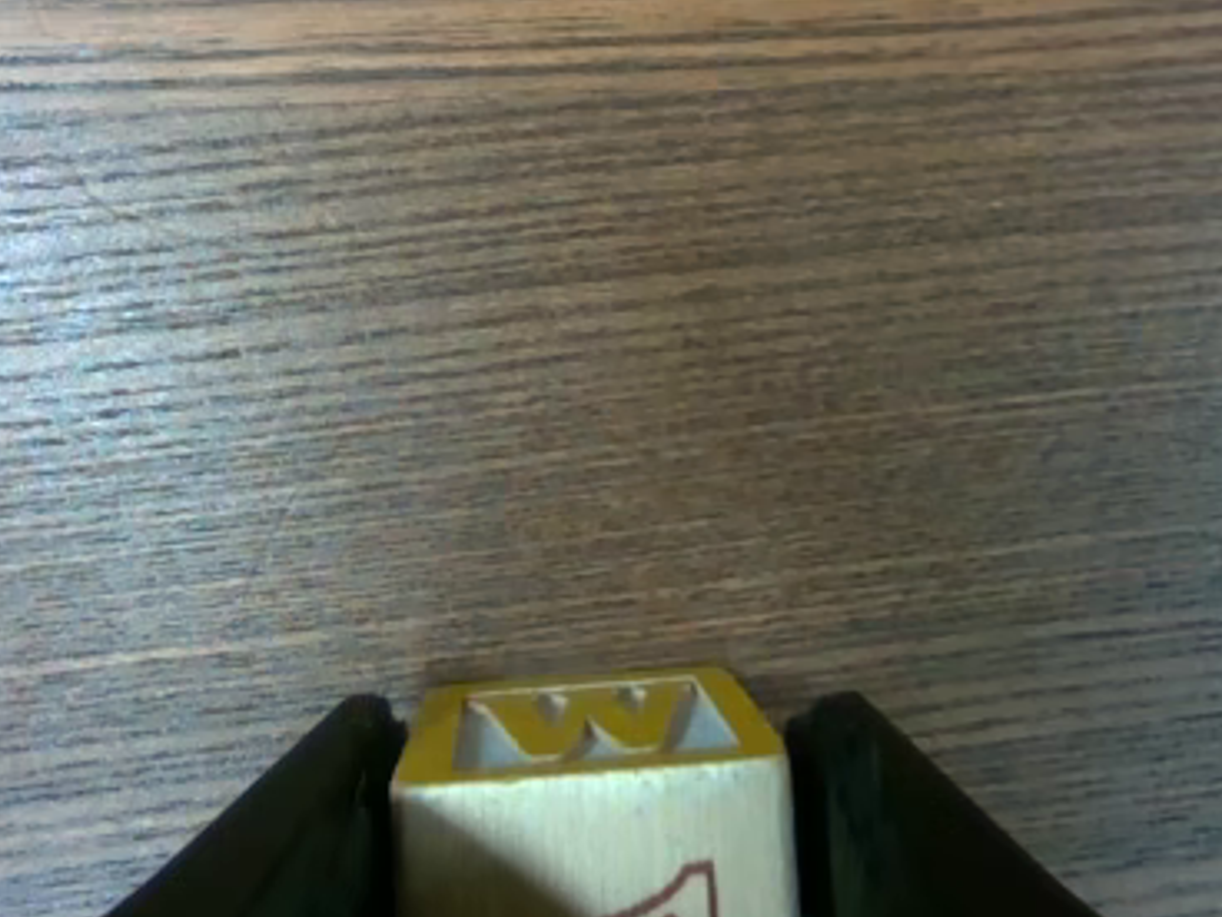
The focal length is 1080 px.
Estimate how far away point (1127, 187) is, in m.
0.114
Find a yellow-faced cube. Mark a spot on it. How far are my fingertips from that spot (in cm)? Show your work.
Where the fingertips would meet: at (602, 754), depth ≈ 9.5 cm
Yellow-faced cube: at (592, 785), depth ≈ 7.9 cm
Forward = object depth − fingertip depth = 7.9 − 9.5 = -1.6 cm
Right of the fingertips ≈ -0.1 cm
Down from the fingertips ≈ -0.4 cm
Total distance = √(forward² + right² + down²) = √((-1.6)² + (-0.1)² + (-0.4)²) = 1.7 cm
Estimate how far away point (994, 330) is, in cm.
11.2
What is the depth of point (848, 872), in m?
0.081
